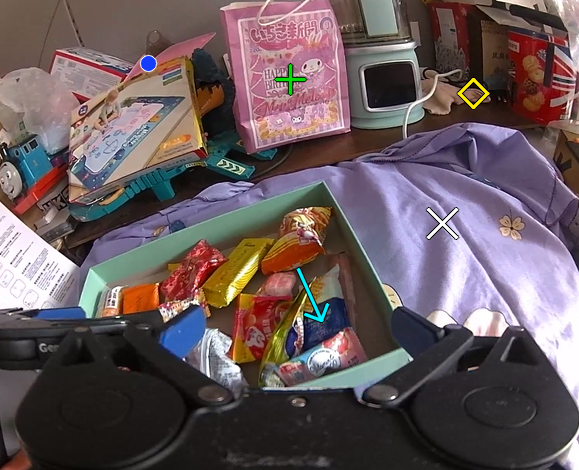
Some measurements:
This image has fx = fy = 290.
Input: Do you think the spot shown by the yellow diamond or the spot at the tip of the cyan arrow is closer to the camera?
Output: spot at the tip of the cyan arrow
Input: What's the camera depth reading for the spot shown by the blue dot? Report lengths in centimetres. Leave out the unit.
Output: 62.9
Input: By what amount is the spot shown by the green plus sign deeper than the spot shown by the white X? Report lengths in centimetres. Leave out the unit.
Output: 9.8
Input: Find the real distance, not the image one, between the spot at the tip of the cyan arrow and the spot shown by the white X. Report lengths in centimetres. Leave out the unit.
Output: 20.5
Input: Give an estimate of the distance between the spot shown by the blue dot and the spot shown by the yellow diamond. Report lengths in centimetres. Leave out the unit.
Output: 86.1
